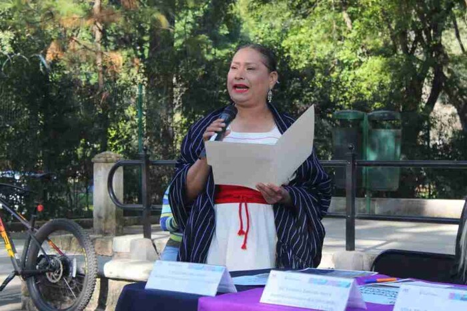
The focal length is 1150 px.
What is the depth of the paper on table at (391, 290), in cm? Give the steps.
Opposite edges: (362, 297), (452, 285)
Real span ≈ 26.9 cm
Apparent span = √((452 - 362)² + (297 - 285)²) = 91 px
Depth = focal length × real span / apparent span = 1150 × 26.9 / 91 = 339.9 cm
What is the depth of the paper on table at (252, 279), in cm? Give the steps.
Opposite edges: (233, 283), (267, 278)
Real span ≈ 11.6 cm
Apparent span = √((267 - 233)² + (283 - 278)²) = 34 px
Depth = focal length × real span / apparent span = 1150 × 11.6 / 34 = 392.4 cm
